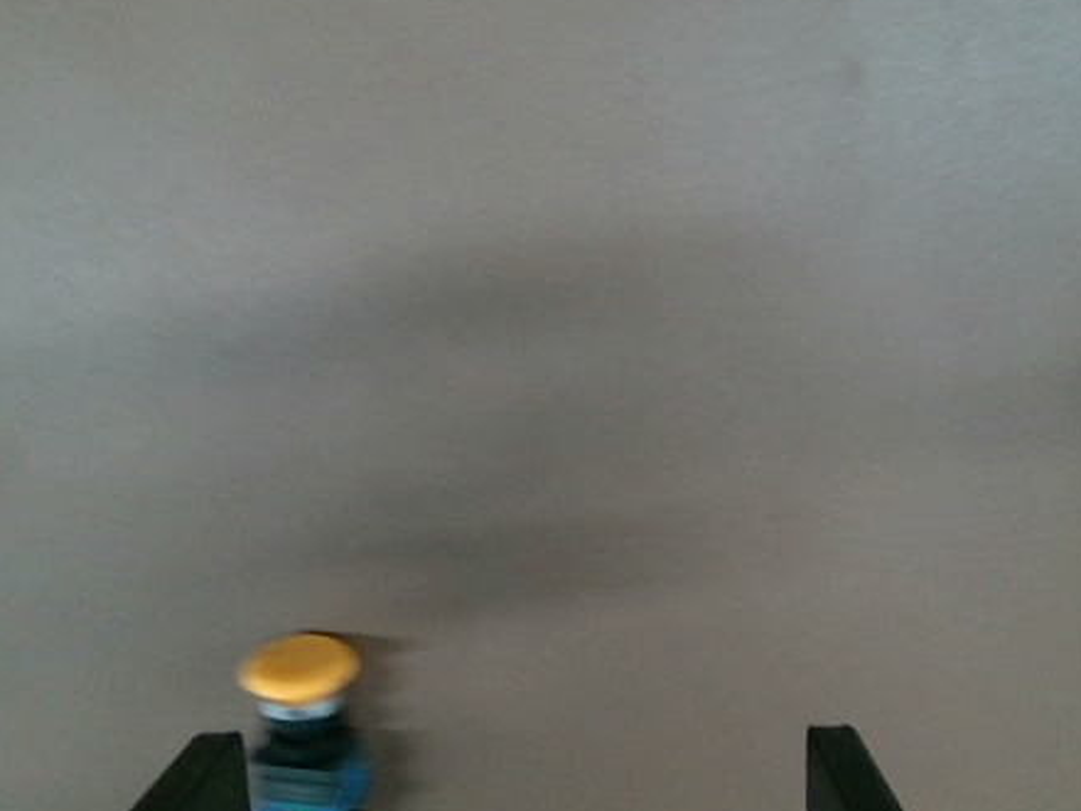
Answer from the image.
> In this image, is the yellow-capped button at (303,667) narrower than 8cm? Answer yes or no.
yes
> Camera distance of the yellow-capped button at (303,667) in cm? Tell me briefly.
The yellow-capped button at (303,667) sits about 34.7cm away.
